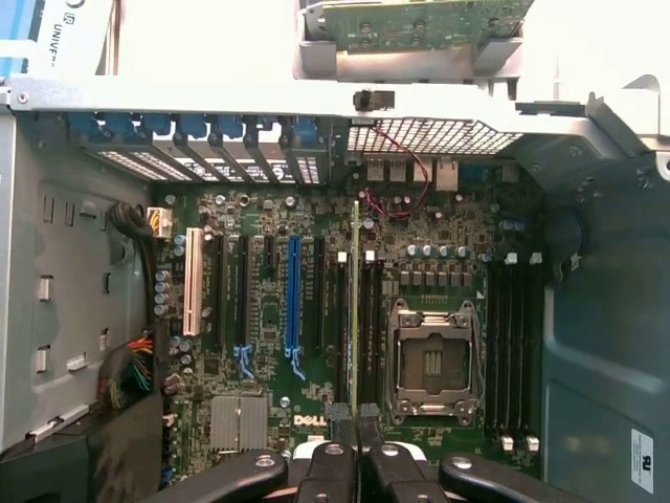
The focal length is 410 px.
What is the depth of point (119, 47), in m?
0.36
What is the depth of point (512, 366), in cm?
33.9
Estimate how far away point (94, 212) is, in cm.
26.6
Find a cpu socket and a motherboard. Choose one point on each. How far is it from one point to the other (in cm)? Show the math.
Cpu socket: at (433, 376), depth: about 33.8 cm
Motherboard: at (308, 299), depth: about 34.2 cm
Gap across the image: about 12.1 cm
Depth gap = 34.2 - 33.8 = 0.4 cm
Total distance = sqrt(gap across the image^2 + depth gap^2) = sqrt(12.1^2 + 0.4^2) = 12.1 cm
